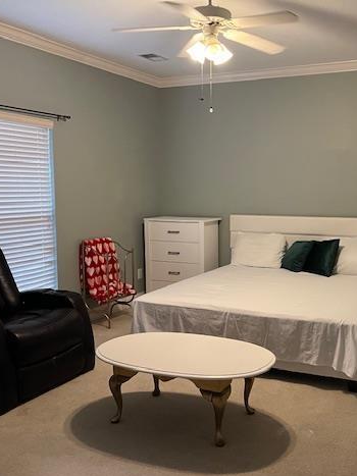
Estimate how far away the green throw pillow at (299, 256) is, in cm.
471.9
